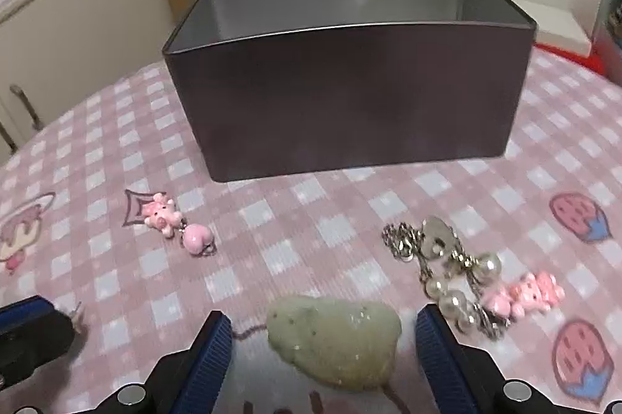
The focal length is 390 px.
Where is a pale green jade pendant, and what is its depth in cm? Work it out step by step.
Position in the image: (337, 348)
Edge pixels: (267, 336), (396, 349)
Size in the image = sqrt((396 - 267)^2 + (349 - 336)^2) = 130 px
True size: about 4.1 cm
Depth = focal length * true size / size in the image = 390 * 4.1 / 130 = 12.3 cm
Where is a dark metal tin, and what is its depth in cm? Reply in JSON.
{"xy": [353, 111], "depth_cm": 14.6}
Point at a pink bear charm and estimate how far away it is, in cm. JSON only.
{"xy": [169, 220], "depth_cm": 15.9}
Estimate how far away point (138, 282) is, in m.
0.14
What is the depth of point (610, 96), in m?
0.20
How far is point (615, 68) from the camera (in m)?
0.88
